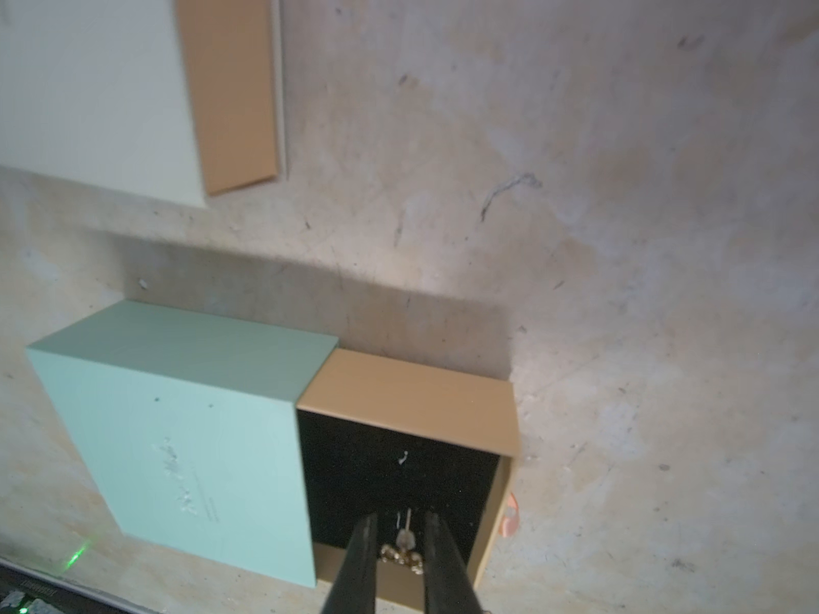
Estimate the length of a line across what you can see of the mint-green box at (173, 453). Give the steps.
Actual size: about 9.9 cm
Edges: (158, 543), (197, 313)
Size in the image = sqrt((197 - 158)^2 + (543 - 313)^2) = 233 px
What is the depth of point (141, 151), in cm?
7.8
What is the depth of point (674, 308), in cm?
10.1
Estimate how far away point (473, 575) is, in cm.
12.4
